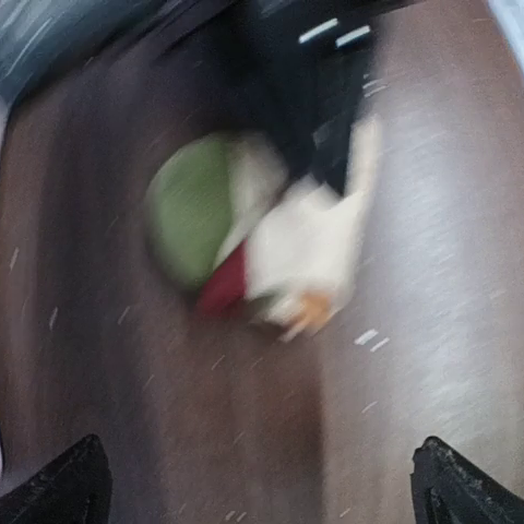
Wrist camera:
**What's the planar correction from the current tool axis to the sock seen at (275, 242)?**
0.005 m to the right, 0.043 m up.

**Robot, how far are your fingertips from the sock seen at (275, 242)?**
0.073 m.

